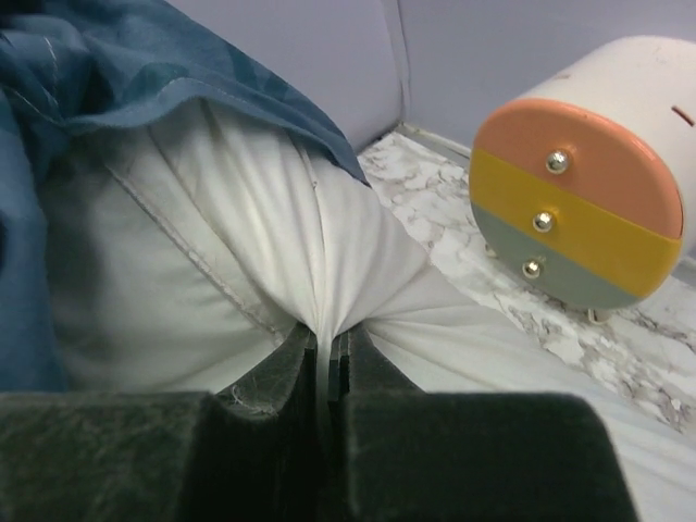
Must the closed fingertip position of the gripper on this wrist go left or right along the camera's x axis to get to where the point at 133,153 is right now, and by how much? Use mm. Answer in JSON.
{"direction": "left", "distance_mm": 77}

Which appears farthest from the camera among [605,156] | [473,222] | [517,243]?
[473,222]

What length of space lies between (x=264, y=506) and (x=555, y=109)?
409 mm

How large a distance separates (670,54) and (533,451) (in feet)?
1.663

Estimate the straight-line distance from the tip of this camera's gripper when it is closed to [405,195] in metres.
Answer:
0.578

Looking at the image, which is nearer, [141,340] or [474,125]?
[141,340]

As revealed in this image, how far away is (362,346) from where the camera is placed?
105mm

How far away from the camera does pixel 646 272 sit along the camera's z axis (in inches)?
15.11

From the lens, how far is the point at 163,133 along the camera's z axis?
164 mm

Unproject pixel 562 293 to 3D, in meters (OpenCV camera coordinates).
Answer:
(0.245, 0.035, 0.490)

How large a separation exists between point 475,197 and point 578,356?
217mm

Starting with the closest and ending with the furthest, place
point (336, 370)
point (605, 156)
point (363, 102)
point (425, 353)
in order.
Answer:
point (336, 370), point (425, 353), point (605, 156), point (363, 102)

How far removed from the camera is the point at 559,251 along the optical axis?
45.5 cm

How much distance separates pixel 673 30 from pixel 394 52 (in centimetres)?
43.3

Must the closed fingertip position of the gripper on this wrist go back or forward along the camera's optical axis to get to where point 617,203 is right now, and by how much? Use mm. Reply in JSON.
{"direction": "forward", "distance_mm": 221}

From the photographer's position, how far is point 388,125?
84.1cm

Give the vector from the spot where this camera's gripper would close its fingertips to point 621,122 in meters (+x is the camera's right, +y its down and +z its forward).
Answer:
(0.227, -0.132, 0.193)

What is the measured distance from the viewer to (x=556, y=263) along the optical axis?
0.471m

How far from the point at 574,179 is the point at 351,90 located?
465mm

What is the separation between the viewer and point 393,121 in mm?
841

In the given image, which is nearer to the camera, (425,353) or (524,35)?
(425,353)

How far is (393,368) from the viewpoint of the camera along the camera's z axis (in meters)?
0.091

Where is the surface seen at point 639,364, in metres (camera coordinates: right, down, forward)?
(0.317, 0.111, 0.462)

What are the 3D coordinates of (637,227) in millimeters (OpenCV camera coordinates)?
(249, -30, 366)

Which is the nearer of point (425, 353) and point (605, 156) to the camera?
point (425, 353)

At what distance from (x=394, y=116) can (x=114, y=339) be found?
773 mm

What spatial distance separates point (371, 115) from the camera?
80.0 centimetres
